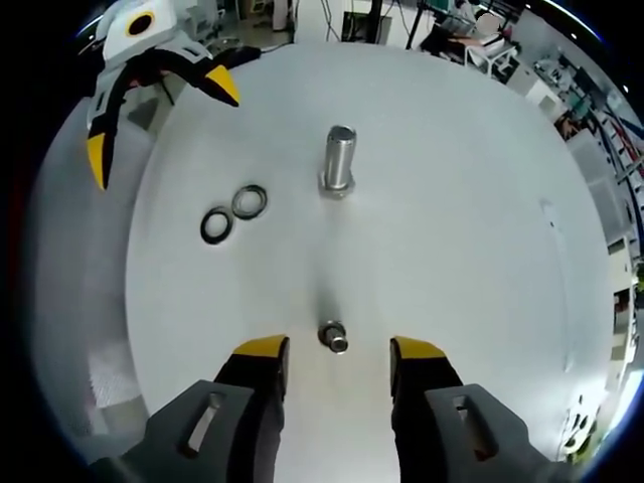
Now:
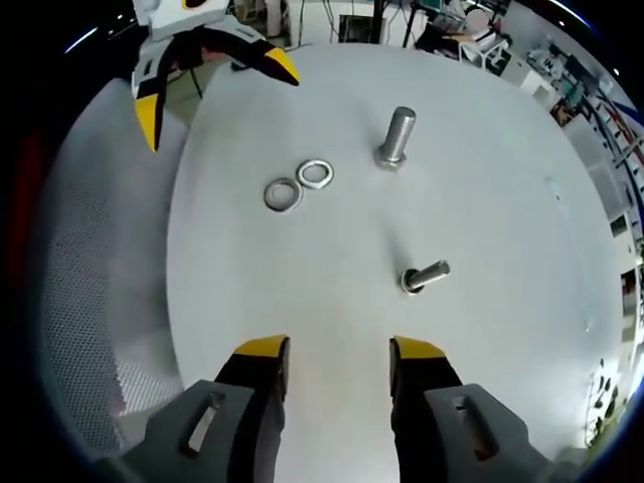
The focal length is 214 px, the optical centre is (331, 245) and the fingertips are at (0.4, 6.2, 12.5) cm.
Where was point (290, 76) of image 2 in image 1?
[230, 98]
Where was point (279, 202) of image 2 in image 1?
[214, 233]
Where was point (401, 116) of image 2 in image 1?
[336, 139]
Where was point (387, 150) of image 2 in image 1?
[329, 176]
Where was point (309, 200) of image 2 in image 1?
[242, 232]
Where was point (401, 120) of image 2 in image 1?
[337, 144]
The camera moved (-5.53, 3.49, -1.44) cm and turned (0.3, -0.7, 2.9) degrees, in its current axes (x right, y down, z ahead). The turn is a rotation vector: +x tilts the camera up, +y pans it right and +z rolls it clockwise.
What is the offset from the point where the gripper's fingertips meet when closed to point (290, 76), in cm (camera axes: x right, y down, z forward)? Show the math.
In image 1: (230, 98)
Lens distortion: too large to triangulate
Depth ~ 15.3 cm
Right of the camera ~ -3.9 cm
Down from the camera ~ -16.0 cm
From the fingertips = (right, down, depth) - fingertips = (-3.9, -16.0, 15.3) - (0.4, 6.2, 12.5) = (-4.3, -22.2, 2.8) cm
Between the fingers? no
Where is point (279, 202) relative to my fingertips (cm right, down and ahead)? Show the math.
In image 1: (214, 233)
Lens distortion: too large to triangulate
Depth ~ 18.5 cm
Right of the camera ~ -4.7 cm
Down from the camera ~ -3.9 cm
From the fingertips = (right, down, depth) - fingertips = (-4.7, -3.9, 18.5) - (0.4, 6.2, 12.5) = (-5.1, -10.1, 6.0) cm
Between the fingers? no
